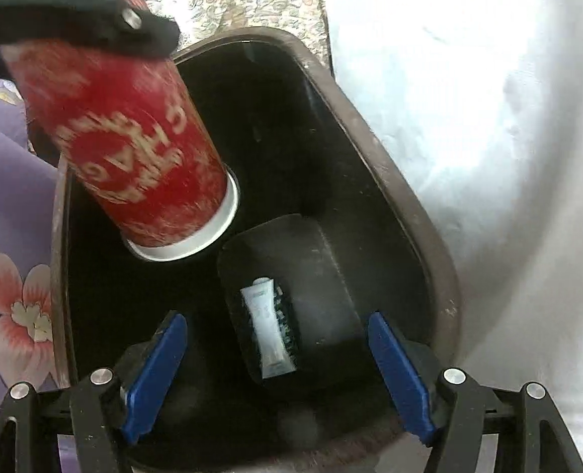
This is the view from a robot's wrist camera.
Q1. What's the distance to pixel (55, 69) from the camera position in mm? No need to be exact.
A1. 68

Q2. Give me the depth of pixel (393, 428). In mm, please. No need to be exact.
A2. 86

Q3. Assess if pixel (59, 416) is at a larger distance from the camera than pixel (528, 272). True or false?
A3. false

Q4. Checking: how far is pixel (152, 349) from my camera right now in mm? No need to be exact.
A4. 81

Q5. From this vantage point, how far off is pixel (479, 27) in mm? No need to be exact.
A5. 109

